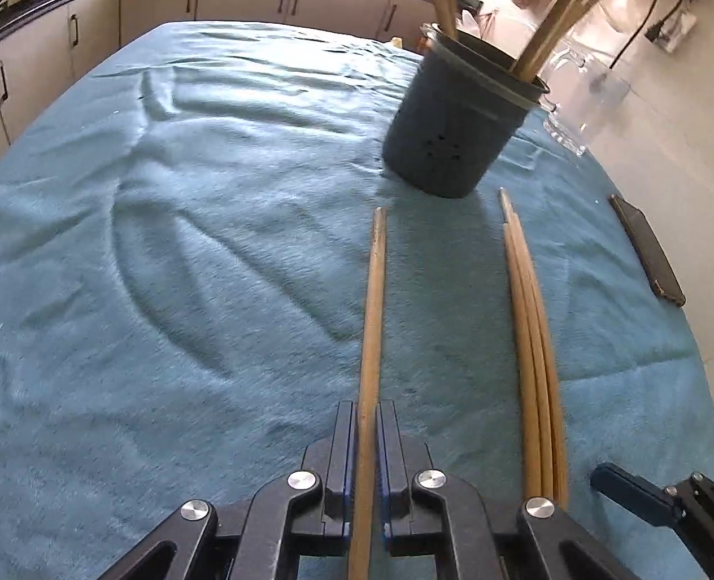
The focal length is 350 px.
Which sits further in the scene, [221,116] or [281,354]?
[221,116]

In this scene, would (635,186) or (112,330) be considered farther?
(635,186)

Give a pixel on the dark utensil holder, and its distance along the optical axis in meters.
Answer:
(453,126), 0.181 meters

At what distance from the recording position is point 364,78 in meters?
0.318

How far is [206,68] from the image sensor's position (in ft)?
0.854

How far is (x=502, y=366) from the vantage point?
0.161 meters

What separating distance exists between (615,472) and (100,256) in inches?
10.93

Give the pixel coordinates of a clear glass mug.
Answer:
(583, 92)

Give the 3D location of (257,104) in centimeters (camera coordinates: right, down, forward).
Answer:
(-7.7, -14.6, 23.6)

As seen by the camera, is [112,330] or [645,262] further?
[645,262]

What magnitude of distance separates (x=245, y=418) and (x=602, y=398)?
202mm

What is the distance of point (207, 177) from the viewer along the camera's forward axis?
0.583ft

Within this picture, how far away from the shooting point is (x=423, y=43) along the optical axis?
100.9 cm

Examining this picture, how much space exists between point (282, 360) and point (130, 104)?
24.7 cm

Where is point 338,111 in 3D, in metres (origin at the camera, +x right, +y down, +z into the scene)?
(-0.016, -0.147, 0.258)

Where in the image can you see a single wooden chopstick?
(371,312)

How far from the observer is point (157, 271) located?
13.8 centimetres

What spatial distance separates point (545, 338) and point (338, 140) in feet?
0.612

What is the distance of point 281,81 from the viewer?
270 millimetres

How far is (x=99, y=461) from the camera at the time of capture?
0.288 ft
